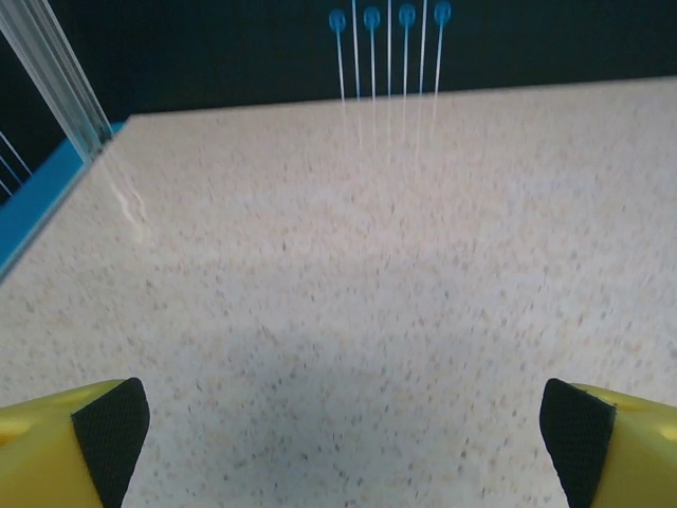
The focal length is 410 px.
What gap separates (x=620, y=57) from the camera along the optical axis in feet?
1.488

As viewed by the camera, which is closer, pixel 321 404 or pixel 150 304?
pixel 321 404

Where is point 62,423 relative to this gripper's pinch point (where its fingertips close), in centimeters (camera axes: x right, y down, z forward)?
(-5.0, -0.4, -2.1)

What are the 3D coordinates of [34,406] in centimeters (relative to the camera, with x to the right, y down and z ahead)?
(-5.8, 2.9, 7.7)

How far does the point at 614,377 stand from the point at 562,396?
178mm

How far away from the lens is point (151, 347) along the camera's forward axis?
265 millimetres

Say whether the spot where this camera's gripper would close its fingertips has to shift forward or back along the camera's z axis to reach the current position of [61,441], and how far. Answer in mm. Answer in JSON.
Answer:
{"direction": "back", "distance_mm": 25}

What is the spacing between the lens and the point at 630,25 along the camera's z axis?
0.432 m

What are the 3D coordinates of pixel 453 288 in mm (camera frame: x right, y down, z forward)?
(78, 24, 278)

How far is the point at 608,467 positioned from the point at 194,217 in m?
0.340

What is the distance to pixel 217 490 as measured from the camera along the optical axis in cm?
20.2

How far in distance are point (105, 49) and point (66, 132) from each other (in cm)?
11.2

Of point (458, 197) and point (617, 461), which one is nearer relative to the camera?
point (617, 461)

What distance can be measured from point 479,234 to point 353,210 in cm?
10.2

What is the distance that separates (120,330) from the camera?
277mm

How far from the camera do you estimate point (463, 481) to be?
0.196 meters

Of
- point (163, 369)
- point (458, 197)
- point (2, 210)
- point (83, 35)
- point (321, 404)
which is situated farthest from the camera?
point (83, 35)

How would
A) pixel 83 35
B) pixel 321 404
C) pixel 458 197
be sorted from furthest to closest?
pixel 83 35 > pixel 458 197 > pixel 321 404

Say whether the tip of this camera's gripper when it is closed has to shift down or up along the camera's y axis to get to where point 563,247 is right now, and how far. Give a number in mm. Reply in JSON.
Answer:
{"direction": "up", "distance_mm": 39}

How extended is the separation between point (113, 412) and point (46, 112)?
521 mm

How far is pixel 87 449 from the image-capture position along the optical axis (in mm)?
75

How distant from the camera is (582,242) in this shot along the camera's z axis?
0.297 m

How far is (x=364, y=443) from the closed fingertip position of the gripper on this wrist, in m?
0.135

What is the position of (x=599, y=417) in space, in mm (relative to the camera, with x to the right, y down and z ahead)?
(48, 30, 75)

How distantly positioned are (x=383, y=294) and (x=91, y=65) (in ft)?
1.479

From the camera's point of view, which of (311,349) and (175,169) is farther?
(175,169)

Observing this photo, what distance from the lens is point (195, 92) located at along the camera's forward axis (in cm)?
49.6
